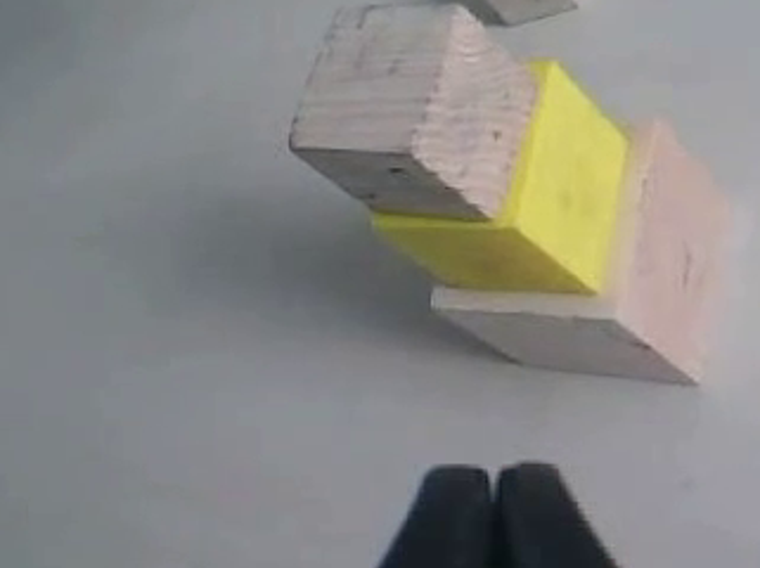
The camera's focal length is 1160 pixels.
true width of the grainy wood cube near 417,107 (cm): 7
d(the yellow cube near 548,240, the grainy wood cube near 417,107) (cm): 7
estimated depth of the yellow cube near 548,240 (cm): 37
